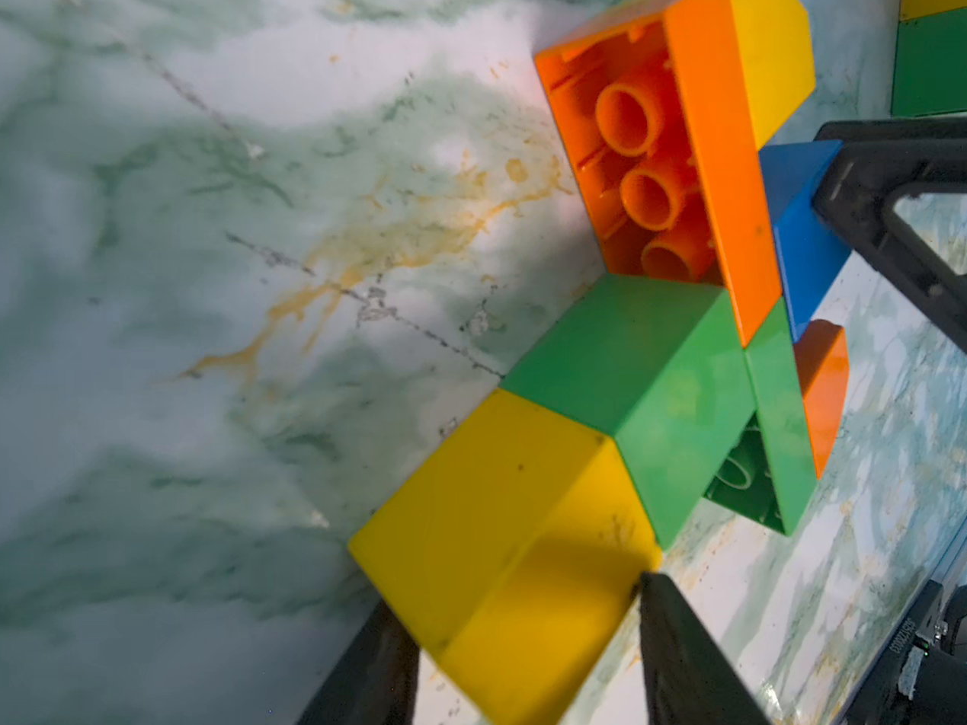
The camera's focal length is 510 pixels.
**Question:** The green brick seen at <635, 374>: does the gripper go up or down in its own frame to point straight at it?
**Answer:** up

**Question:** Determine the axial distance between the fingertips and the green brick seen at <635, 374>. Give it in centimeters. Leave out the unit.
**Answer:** 1.6

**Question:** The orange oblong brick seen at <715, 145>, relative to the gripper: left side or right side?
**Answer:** right

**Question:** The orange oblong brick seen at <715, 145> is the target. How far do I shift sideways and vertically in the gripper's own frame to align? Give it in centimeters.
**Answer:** 3.5 right / 7.1 up

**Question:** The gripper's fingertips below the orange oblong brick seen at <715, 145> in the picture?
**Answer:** Yes

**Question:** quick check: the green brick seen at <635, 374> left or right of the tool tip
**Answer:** right

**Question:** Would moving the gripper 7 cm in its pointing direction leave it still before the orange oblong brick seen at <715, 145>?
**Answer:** No

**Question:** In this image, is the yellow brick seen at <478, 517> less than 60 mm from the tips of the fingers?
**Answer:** Yes

